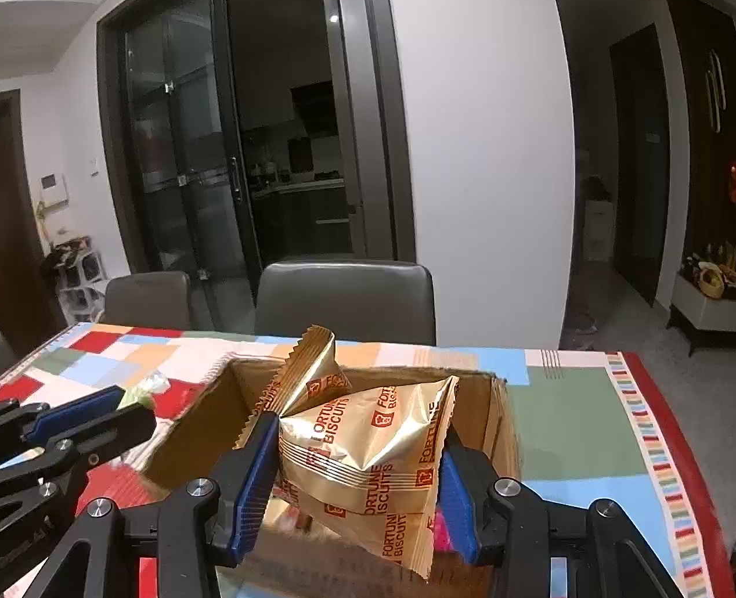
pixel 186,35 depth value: 1.19 m
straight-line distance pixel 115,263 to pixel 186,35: 1.33 m
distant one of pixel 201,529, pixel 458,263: Pixel 458,263
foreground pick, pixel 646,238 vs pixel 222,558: Pixel 222,558
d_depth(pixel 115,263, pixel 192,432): 1.47 m
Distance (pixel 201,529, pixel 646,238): 3.09 m
